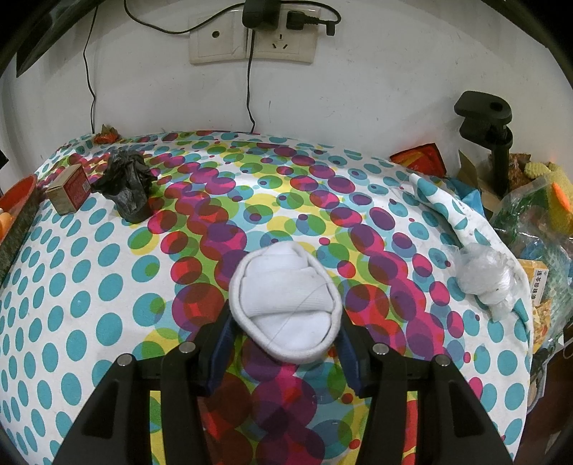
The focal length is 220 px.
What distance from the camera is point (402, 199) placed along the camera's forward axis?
0.711ft

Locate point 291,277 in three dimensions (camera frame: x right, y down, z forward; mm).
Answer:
(4, 13, 94)

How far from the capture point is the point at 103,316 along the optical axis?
0.365ft

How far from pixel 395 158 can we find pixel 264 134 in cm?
19.5

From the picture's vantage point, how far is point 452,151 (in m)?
0.236

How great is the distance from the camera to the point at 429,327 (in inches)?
4.83

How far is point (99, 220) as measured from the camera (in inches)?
6.61

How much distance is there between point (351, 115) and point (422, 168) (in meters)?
0.131

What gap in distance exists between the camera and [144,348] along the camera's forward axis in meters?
0.104

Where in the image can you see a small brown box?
[68,193]

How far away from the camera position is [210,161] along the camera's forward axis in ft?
0.778

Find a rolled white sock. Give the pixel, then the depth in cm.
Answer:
(285, 304), 8.9 cm

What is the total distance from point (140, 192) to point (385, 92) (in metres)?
0.301

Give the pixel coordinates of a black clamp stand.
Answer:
(491, 132)

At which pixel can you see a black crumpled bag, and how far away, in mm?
(127,186), 156 mm

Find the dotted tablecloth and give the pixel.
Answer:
(90, 286)

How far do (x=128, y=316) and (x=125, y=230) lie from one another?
0.086 m

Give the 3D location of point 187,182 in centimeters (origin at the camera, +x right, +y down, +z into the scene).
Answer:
(-10.0, -6.8, 20.9)

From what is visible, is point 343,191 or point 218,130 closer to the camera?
point 343,191

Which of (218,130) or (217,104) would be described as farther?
(218,130)

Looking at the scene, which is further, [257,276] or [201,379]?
[257,276]

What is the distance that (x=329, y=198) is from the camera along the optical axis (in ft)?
0.668
